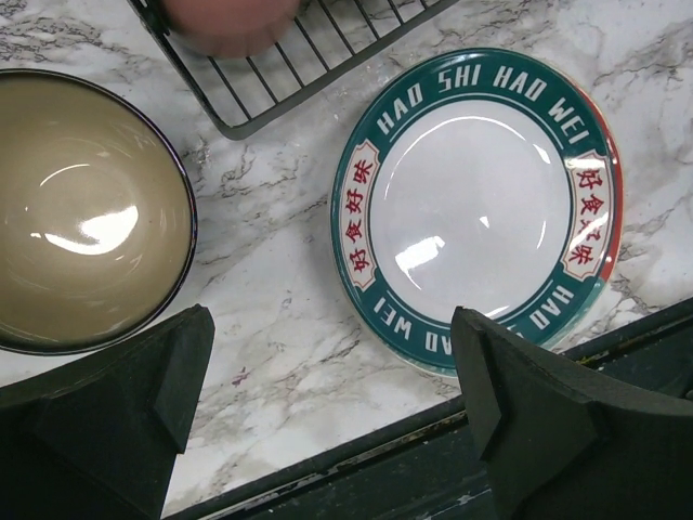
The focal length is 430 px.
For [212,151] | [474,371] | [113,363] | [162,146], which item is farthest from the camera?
[212,151]

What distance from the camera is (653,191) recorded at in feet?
1.108

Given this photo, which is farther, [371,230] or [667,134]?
[667,134]

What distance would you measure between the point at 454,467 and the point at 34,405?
0.330 m

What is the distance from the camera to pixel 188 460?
11.16 inches

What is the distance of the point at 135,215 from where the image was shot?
0.243 meters

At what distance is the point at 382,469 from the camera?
321mm

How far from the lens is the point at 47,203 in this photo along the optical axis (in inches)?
8.87

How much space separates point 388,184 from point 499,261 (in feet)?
0.322

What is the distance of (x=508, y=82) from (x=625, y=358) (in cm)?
25.4

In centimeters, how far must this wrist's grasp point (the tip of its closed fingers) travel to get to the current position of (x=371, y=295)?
11.6

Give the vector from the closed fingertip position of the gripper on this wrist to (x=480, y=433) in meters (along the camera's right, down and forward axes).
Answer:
(0.045, 0.031, -0.025)

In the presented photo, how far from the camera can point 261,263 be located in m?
0.274

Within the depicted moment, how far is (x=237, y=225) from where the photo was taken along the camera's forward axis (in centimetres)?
26.7

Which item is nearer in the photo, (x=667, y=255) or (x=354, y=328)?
(x=354, y=328)

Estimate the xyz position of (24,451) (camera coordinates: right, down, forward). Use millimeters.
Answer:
(-51, 29, 65)

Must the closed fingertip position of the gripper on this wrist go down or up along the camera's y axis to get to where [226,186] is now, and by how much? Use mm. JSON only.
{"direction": "up", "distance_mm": 67}

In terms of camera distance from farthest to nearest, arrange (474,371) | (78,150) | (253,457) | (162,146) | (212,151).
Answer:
(253,457) > (212,151) > (78,150) > (162,146) > (474,371)

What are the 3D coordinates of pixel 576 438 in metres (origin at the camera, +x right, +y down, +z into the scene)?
(0.039, 0.029, 0.072)

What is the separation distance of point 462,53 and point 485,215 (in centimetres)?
10.2

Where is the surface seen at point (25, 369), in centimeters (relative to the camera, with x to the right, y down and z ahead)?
(-19.4, 6.2, 25.1)

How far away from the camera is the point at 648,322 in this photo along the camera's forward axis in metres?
0.359

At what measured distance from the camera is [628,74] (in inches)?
12.43

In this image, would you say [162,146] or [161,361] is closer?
[161,361]

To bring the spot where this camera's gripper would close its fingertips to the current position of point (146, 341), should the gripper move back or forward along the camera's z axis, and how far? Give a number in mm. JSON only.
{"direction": "back", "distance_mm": 42}

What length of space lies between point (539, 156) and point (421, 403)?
0.196 m

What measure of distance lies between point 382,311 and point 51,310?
178 mm
